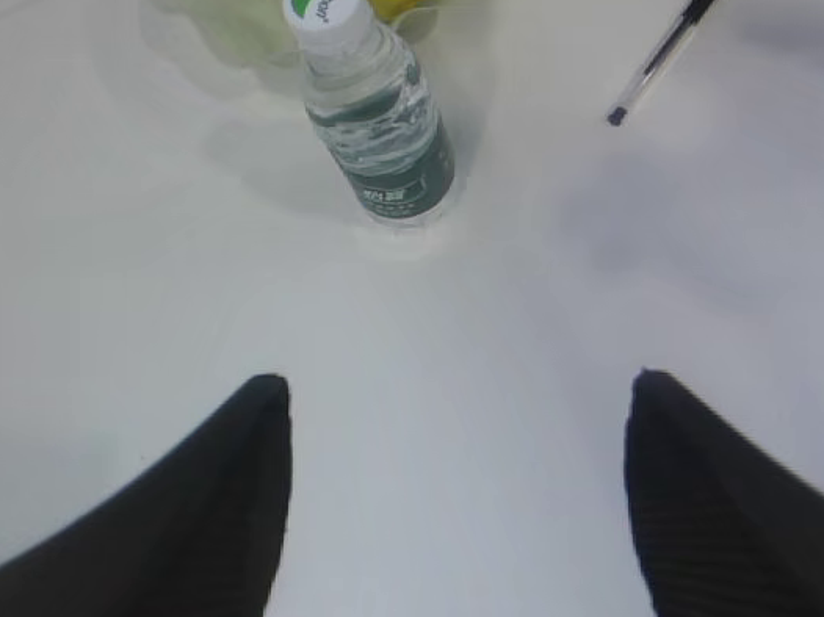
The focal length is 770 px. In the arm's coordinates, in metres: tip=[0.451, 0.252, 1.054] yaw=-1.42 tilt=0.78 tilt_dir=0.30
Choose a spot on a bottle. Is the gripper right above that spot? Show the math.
Bottle: at (370, 104)
Going straight down, the gripper lands at: (531, 513)
Offset right in the image ≈ -0.059 m
Offset up in the image ≈ 0.160 m
Image right, in the arm's axes = (cos(yaw), sin(yaw)) = (cos(-1.42), sin(-1.42)) = (0.150, -0.989)
Image up, in the arm's axes = (-sin(yaw), cos(yaw)) = (0.989, 0.150)
Move = offset right * image right + offset up * image up = -0.059 * (0.150, -0.989) + 0.160 * (0.989, 0.150) = (0.149, 0.082) m
New position = tip + move = (0.451, 0.252) + (0.149, 0.082) = (0.600, 0.334) m
Distance to move = sqrt(0.149^2 + 0.082^2) = 0.170 m
Lined up (within 0.02 m)? 0.170 >= 0.02, so no
